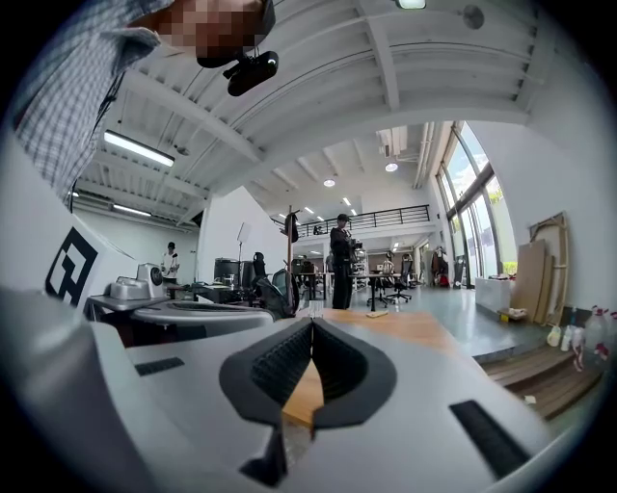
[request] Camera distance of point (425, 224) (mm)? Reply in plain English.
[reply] The depth of point (425, 224) is 4761 mm.
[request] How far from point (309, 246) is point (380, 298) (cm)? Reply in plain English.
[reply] The estimated distance from point (309, 246) to point (380, 298) is 370 cm.
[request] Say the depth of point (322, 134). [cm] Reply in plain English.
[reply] Relative to the camera, point (322, 134) sits at a depth of 147 cm.
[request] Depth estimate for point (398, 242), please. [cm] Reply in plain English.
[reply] Looking through the camera, point (398, 242) is about 542 cm away.
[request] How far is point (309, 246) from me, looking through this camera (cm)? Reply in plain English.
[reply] Point (309, 246) has a depth from the camera of 604 cm.
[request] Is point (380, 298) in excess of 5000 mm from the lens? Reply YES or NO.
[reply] NO
